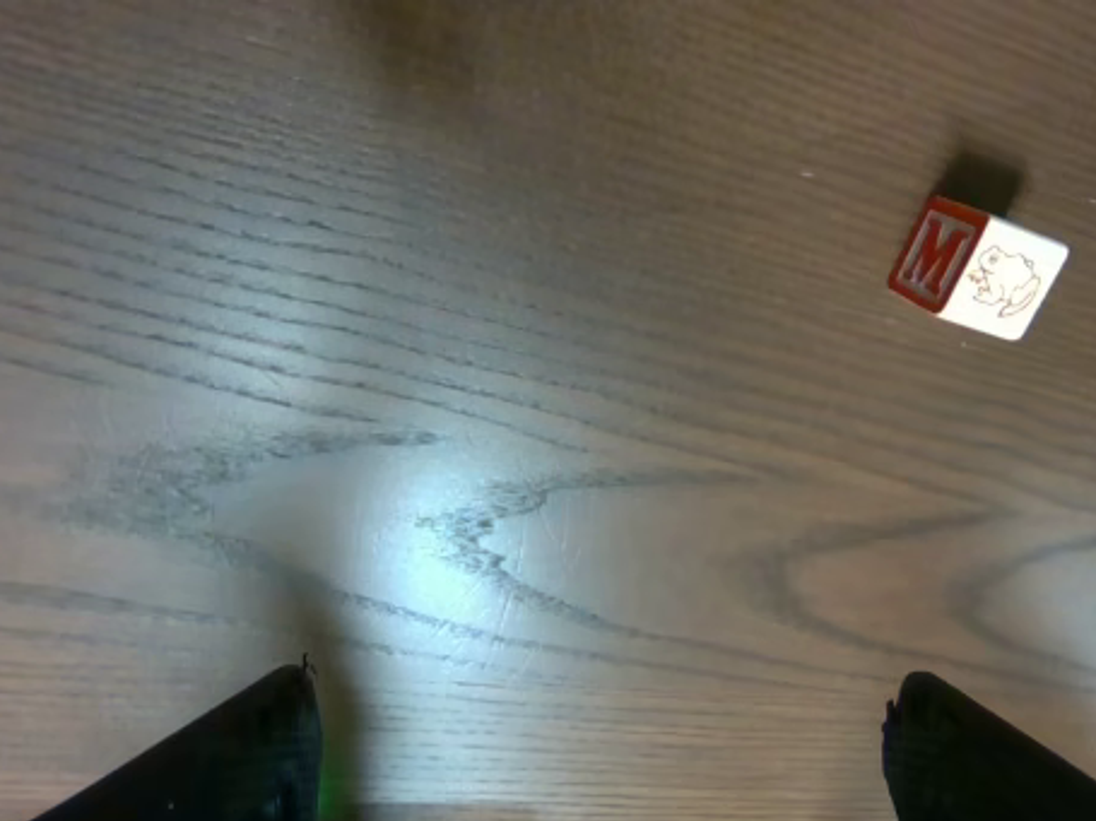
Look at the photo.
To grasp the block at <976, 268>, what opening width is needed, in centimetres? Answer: About 4.1 centimeters
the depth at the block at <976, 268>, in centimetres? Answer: About 21.3 centimeters
